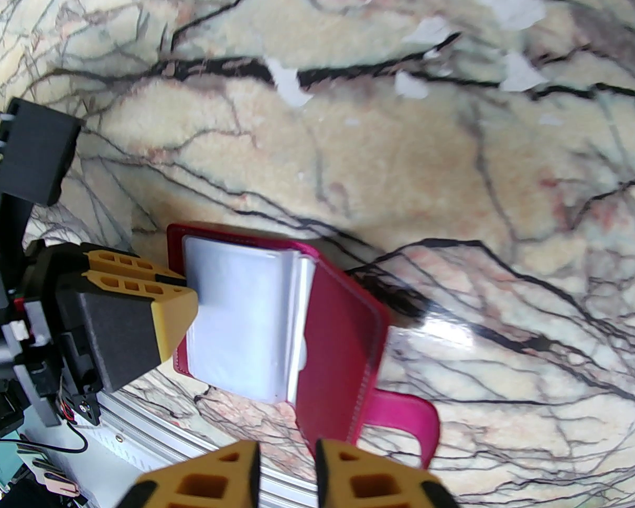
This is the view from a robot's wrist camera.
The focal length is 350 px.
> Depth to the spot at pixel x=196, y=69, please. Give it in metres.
0.160 m.
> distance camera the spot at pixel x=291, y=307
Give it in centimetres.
17.9 cm.
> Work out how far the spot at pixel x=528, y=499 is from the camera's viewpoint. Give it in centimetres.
19.1 cm.
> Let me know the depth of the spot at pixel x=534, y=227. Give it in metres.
0.143 m.
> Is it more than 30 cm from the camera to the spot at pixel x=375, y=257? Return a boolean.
False
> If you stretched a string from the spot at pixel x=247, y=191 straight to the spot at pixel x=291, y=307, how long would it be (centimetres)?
6.3 cm.
